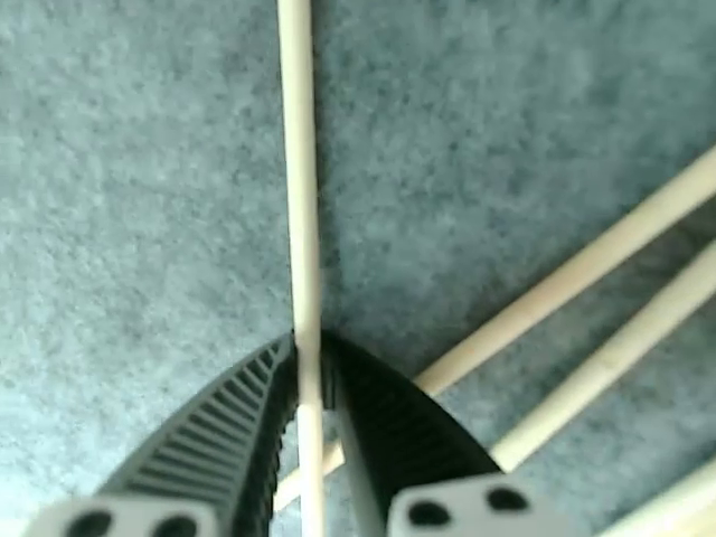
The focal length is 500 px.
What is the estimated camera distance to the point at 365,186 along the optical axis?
97 mm

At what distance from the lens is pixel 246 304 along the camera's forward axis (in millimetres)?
112

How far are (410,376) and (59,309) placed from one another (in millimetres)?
82

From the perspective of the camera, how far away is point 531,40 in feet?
0.275

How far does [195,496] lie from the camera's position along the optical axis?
0.262 ft

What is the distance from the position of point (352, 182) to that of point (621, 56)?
0.163 ft

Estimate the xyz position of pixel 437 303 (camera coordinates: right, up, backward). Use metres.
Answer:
(0.017, -0.007, -0.104)

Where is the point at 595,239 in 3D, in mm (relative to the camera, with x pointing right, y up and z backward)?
(45, 6, -94)

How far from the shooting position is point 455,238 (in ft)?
0.322

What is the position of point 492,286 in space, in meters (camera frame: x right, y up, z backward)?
(0.027, -0.003, -0.101)

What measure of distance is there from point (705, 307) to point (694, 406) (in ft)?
0.073

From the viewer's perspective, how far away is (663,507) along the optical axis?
11.0 cm

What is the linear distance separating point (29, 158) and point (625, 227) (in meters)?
0.118

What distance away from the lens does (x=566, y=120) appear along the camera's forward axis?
8.8cm

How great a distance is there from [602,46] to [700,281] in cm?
4.5

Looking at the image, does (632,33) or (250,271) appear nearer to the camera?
(632,33)

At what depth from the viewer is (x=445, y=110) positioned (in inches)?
3.54

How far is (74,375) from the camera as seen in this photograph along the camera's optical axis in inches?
4.90
